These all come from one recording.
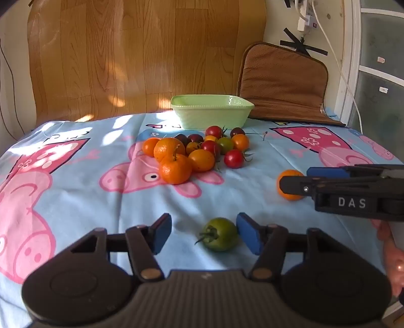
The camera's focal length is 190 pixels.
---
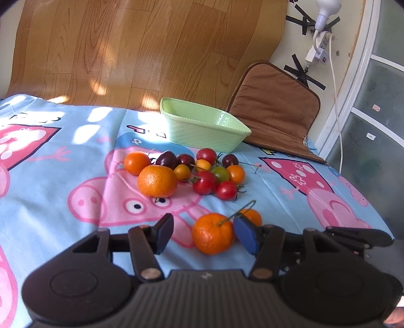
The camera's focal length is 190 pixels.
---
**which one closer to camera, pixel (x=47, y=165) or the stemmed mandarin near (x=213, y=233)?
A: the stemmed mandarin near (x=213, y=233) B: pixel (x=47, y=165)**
A: the stemmed mandarin near (x=213, y=233)

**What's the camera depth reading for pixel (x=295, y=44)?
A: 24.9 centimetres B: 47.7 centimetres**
B: 47.7 centimetres

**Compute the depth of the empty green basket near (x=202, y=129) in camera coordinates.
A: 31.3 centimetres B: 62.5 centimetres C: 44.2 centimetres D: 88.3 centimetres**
A: 31.3 centimetres

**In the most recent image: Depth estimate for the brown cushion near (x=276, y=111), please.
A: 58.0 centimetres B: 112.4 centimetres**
A: 58.0 centimetres

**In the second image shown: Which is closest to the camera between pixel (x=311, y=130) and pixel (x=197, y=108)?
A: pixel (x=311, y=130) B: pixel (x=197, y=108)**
B: pixel (x=197, y=108)

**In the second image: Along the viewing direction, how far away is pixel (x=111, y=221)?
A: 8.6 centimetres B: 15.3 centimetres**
B: 15.3 centimetres

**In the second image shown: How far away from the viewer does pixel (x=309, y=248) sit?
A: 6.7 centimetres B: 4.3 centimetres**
A: 6.7 centimetres

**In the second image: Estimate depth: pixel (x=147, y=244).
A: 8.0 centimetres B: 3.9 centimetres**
A: 8.0 centimetres

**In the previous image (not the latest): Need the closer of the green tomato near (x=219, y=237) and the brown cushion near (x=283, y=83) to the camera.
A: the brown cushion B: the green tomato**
B: the green tomato

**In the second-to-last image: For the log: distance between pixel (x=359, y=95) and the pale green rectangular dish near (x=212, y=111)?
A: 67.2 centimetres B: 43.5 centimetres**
A: 67.2 centimetres

